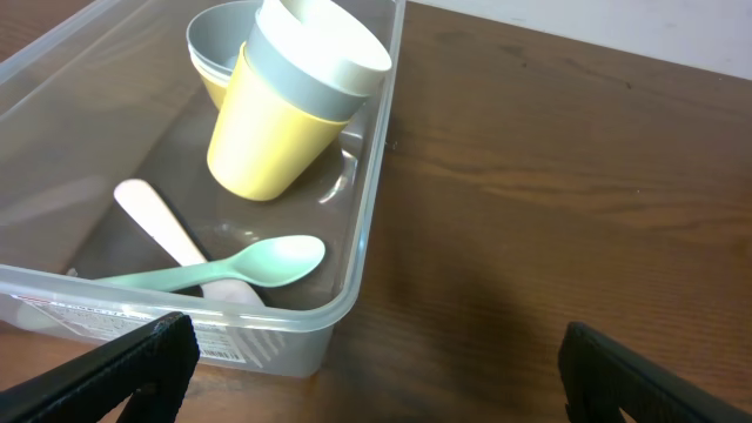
Quick sanity check: is the teal spoon @ (280, 259) closer than 200 millimetres to the end effector tips? Write 1 for yes and 0 for no. Answer: 1
Which way is the yellow cup @ (270, 139) from the hand, and how far along each of the hand's axes (millimeters)? Answer: To touch the yellow cup @ (270, 139), the robot must shift its gripper 60 millimetres to the left, 17 millimetres up and 145 millimetres forward.
